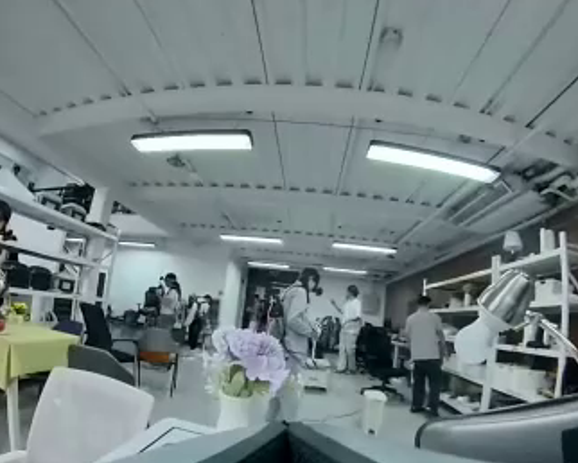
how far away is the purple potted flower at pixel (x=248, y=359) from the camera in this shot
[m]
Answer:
0.3 m
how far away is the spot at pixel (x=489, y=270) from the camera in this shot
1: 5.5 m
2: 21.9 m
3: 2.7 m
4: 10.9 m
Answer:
3
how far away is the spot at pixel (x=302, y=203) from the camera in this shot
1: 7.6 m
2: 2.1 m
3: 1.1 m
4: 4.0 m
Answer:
4
